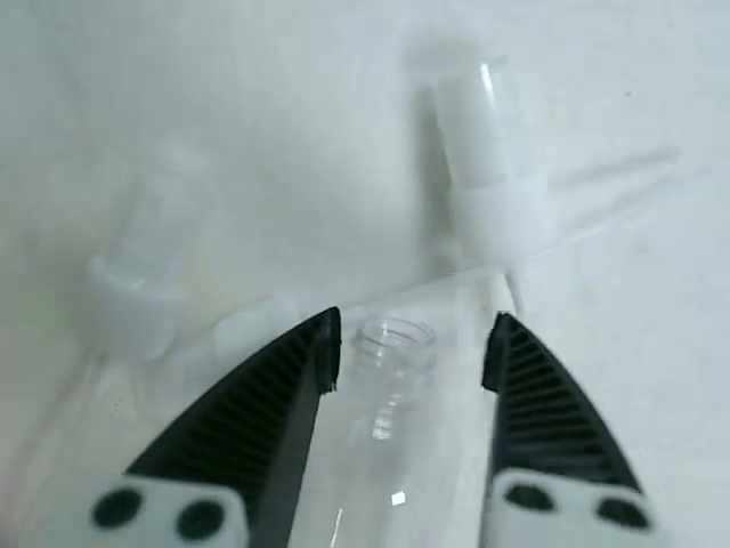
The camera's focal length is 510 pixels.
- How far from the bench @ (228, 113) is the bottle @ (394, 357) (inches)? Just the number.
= 3.1
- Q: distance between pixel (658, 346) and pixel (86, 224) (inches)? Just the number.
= 6.3
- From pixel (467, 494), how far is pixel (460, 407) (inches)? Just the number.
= 1.2
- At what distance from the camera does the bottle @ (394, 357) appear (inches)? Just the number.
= 5.8
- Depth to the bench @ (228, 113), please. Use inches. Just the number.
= 5.0
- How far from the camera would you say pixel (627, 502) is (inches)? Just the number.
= 3.0
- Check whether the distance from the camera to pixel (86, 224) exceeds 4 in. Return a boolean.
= true
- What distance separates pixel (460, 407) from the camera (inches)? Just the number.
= 5.9
